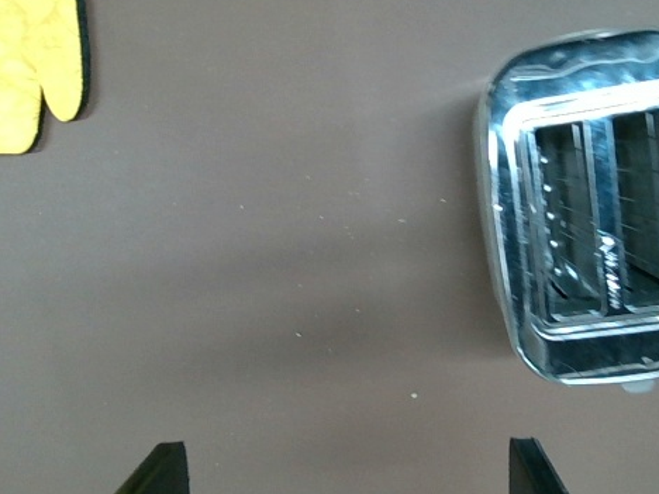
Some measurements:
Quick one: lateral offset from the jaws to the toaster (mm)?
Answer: right 169 mm
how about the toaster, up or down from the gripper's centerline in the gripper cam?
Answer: up
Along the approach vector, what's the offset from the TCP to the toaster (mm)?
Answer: 228 mm
